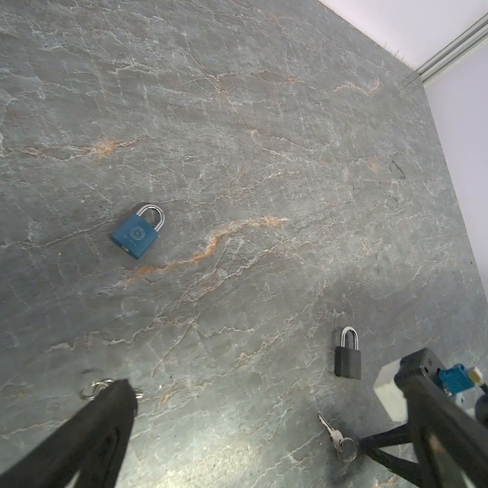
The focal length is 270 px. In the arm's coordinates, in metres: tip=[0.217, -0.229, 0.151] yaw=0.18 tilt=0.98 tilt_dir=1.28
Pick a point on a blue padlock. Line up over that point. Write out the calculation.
Blue padlock: at (137, 235)
Where the gripper would land: (154, 375)
Error right in the picture ≈ -0.028 m
Error up in the picture ≈ 0.093 m
Picture right, in the arm's axes = (cos(yaw), sin(yaw)) = (cos(0.18), sin(0.18)) = (0.984, 0.179)
Picture up, in the arm's axes = (-sin(yaw), cos(yaw)) = (-0.179, 0.984)
Move = error right * picture right + error up * picture up = -0.028 * (0.984, 0.179) + 0.093 * (-0.179, 0.984) = (-0.044, 0.086) m
New position = tip + move = (0.217, -0.229) + (-0.044, 0.086) = (0.173, -0.143) m
Distance to move = sqrt((-0.044)^2 + 0.086^2) = 0.097 m
Lined up before the move (within 0.02 m)? 0.097 >= 0.02, so no
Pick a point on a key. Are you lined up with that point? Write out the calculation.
Key: at (335, 435)
Where the gripper would land: (154, 375)
Error right in the picture ≈ 0.180 m
Error up in the picture ≈ -0.058 m
Picture right, in the arm's axes = (cos(yaw), sin(yaw)) = (cos(0.18), sin(0.18)) = (0.984, 0.179)
Picture up, in the arm's axes = (-sin(yaw), cos(yaw)) = (-0.179, 0.984)
Move = error right * picture right + error up * picture up = 0.180 * (0.984, 0.179) + (-0.058) * (-0.179, 0.984) = (0.188, -0.025) m
New position = tip + move = (0.217, -0.229) + (0.188, -0.025) = (0.405, -0.254) m
Distance to move = sqrt(0.188^2 + (-0.025)^2) = 0.190 m
Lined up (within 0.02 m)? 0.190 >= 0.02, so no
